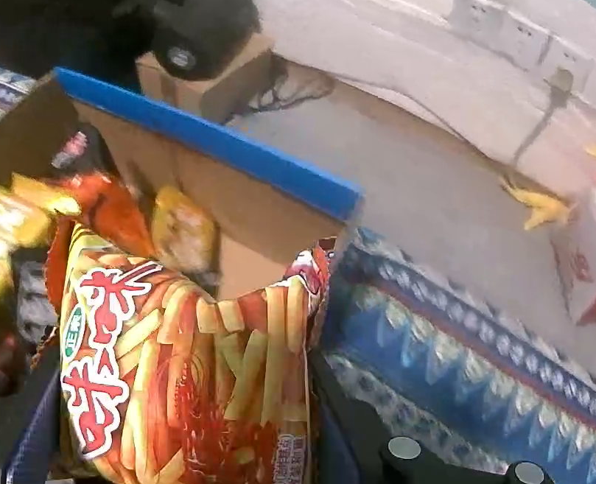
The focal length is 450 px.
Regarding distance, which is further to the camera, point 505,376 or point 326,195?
point 505,376

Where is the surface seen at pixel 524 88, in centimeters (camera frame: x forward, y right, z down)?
(70.4, 41.6, -26.0)

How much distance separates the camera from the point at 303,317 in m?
0.100

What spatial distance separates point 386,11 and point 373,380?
687mm

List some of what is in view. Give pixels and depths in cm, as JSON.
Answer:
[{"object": "blue patterned cloth", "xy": [495, 394], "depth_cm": 28.1}]

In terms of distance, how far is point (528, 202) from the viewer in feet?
2.732

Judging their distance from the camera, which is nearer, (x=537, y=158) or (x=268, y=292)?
(x=268, y=292)

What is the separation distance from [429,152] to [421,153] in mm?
19

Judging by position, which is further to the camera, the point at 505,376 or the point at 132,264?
the point at 505,376

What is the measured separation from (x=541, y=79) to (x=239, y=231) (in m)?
0.654

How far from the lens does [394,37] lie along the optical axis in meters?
0.771

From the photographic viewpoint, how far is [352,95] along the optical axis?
94.0 centimetres

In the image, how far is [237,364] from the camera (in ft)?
0.296

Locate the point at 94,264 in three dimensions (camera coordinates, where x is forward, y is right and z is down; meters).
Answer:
(0.101, -0.048, 0.006)

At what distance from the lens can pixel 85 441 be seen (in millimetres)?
84

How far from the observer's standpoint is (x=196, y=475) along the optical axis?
0.082 meters

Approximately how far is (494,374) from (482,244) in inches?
21.94

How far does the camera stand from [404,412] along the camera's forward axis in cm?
26.9
